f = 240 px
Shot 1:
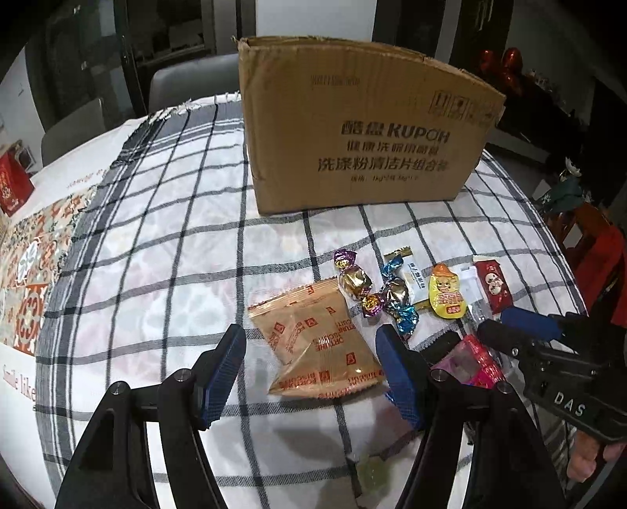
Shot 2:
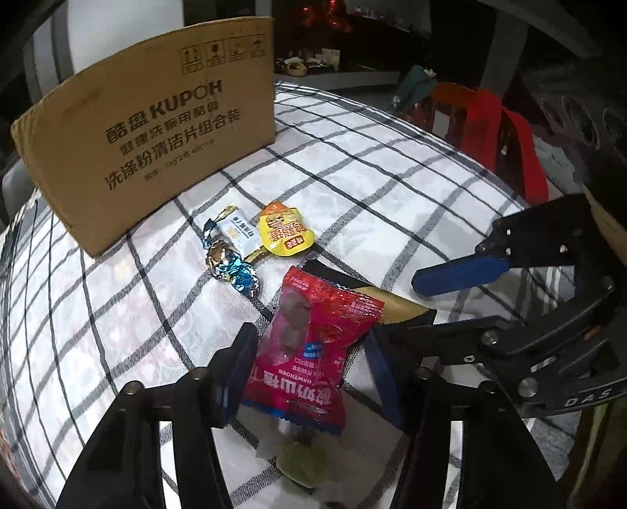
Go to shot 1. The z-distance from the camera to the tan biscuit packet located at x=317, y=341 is 123 millimeters.
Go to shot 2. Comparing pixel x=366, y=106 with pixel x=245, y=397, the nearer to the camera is pixel x=245, y=397.
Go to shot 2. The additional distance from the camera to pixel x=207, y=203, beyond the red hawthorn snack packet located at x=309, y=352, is 84 millimeters.
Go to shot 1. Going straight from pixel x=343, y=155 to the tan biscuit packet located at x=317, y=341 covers 138 millimeters.
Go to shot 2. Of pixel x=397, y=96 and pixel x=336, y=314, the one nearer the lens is pixel x=336, y=314.
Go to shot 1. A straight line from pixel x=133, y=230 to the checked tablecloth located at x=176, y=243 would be 69 millimeters long.
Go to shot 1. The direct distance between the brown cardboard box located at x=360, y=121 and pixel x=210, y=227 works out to 160 millimeters.
